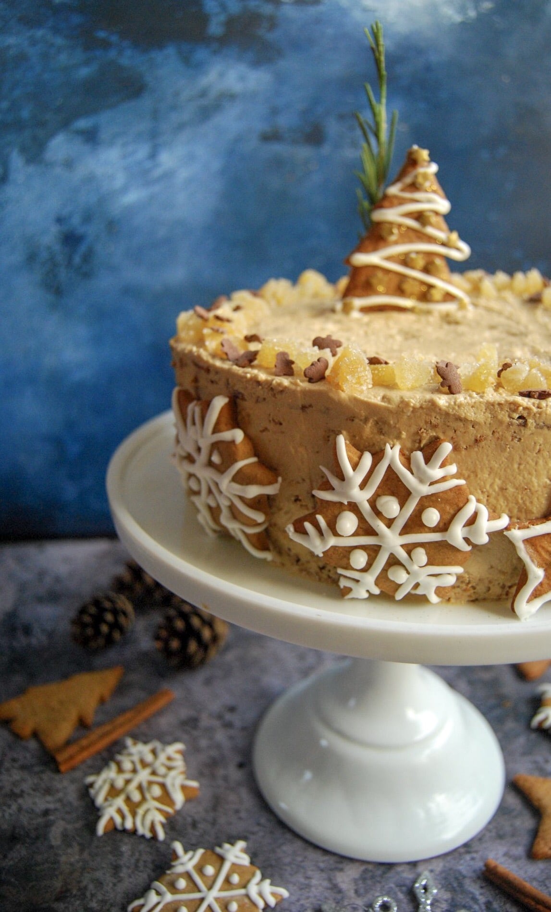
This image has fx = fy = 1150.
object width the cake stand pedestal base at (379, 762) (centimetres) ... 12.1
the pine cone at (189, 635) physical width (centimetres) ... 3.6
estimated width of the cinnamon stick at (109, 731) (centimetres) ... 1.0
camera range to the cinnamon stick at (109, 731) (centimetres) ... 58.0
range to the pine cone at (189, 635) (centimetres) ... 62.7
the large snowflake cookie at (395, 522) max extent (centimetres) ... 8.4
